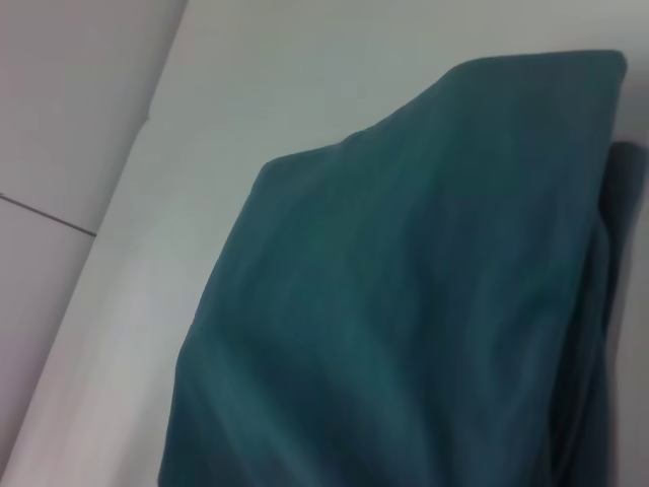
> Give me the range from the camera to the point at (x=533, y=346). Measure in cm.
Depth: 21.8cm.
> Tell me the distance from the camera to the point at (x=587, y=364). Measure in cm.
That's 21.3cm.
> Quick check: how far is the point at (x=65, y=139) from the point at (x=155, y=209) (cm)?
Approximately 20.1cm.
